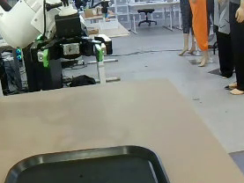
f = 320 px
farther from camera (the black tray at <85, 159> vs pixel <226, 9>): Pixel <226, 9>.
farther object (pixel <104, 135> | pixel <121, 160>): Pixel <104, 135>.
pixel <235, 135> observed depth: 2.43 meters.
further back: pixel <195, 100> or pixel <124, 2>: Pixel <124, 2>.
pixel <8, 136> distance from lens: 0.68 meters.
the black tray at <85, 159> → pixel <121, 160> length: 0.06 meters.
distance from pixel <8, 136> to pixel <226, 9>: 3.26 meters.
